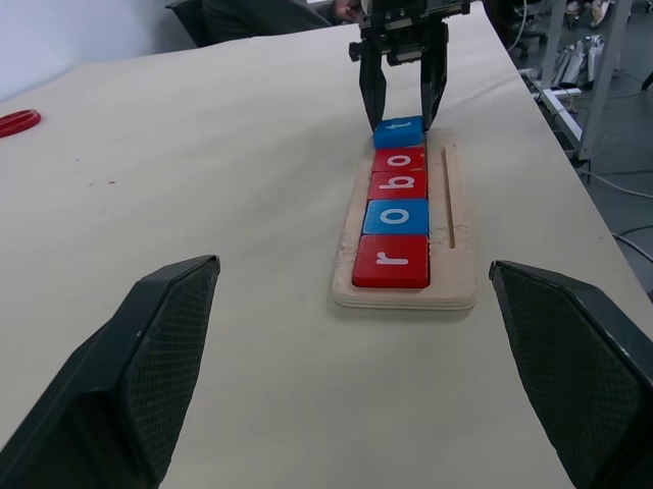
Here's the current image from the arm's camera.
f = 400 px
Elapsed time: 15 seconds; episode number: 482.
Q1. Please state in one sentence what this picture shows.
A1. The picture shows a robotic gripper at a wooden tray of red and blue letter blocks on a pale table, viewed from between the dark fingers of another gripper.

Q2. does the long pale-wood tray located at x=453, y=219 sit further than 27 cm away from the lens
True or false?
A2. false

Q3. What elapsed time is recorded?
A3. The recorded elapsed time is 15 seconds.

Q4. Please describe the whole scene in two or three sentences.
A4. A pale table holds a light wooden tray containing a row of red and blue blocks marked with white letters, and a black gripper is positioned at the far end of the row. Two dark gripper fingers frame the foreground, and a red object lies near the left edge of the table. Part of a seated person is visible behind the table, while cables and metal framing can be seen on the right.

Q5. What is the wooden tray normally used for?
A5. Holding letter blocks in a row.

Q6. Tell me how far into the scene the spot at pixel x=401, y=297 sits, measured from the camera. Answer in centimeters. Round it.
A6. 16 cm

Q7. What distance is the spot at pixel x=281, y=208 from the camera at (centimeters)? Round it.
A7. 24 cm

